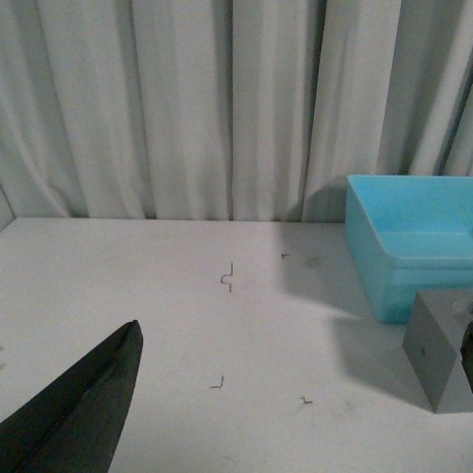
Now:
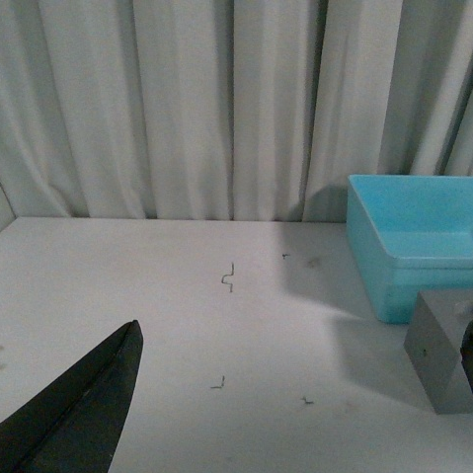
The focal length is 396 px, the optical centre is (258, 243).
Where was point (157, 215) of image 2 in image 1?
[156, 216]
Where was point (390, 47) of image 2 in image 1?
[389, 48]
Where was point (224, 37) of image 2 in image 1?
[223, 37]
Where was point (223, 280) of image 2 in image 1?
[222, 281]
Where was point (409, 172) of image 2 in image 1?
[407, 172]
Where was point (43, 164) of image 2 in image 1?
[43, 164]
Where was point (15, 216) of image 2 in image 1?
[14, 217]
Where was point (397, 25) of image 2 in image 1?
[395, 25]
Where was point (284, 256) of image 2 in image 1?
[283, 256]
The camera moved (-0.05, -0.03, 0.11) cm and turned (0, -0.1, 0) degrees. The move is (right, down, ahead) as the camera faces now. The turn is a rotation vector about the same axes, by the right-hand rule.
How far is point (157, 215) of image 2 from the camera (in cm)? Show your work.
Match in image 1: (156, 216)
Lens distortion: small
With the camera's turn undone = (156, 216) rotated by (0, 0.1, 0) degrees = (157, 216)
Disparity in y = 216 - 215 = 1 px, too small to triangulate
Depth ≈ 68.6 cm
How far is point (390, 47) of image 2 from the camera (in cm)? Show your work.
Match in image 1: (389, 48)
Lens distortion: small
With the camera's turn undone = (389, 48) rotated by (0, 0.1, 0) degrees = (390, 48)
Disparity in y = 48 - 47 = 1 px, too small to triangulate
Depth ≈ 53.2 cm
